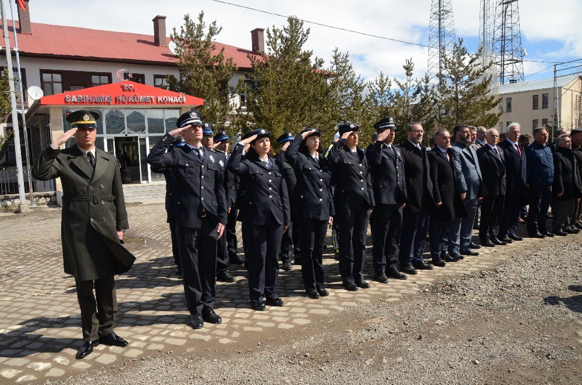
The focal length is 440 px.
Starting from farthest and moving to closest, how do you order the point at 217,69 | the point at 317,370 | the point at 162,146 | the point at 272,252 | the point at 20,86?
the point at 217,69 > the point at 20,86 > the point at 272,252 > the point at 162,146 > the point at 317,370

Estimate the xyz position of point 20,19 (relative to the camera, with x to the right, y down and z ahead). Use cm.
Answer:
(-1823, -1168, 2939)

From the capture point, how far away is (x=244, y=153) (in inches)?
193

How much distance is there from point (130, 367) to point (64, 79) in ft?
97.3

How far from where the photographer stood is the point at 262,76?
782 inches

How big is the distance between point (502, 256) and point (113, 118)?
19207 millimetres

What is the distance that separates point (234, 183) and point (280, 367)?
12.2ft

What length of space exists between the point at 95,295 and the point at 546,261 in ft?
20.0

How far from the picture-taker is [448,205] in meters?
6.62

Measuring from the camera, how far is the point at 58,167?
3.65m

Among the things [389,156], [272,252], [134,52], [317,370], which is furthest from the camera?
[134,52]

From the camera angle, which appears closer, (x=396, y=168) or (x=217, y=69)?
(x=396, y=168)

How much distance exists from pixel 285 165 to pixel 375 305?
207cm

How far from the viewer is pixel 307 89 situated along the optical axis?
2222cm

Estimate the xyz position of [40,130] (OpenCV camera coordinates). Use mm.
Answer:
(-13683, -3385, 23797)

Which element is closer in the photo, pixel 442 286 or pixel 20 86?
pixel 442 286

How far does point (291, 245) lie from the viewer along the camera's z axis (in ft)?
24.8

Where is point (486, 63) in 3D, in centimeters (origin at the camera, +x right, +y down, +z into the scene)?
(1336, -883, 2972)

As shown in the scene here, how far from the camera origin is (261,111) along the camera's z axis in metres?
18.8

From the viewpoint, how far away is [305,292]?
5.36 metres

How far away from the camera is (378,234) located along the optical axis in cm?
590

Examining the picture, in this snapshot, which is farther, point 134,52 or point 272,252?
point 134,52

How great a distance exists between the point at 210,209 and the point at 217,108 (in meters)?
19.8
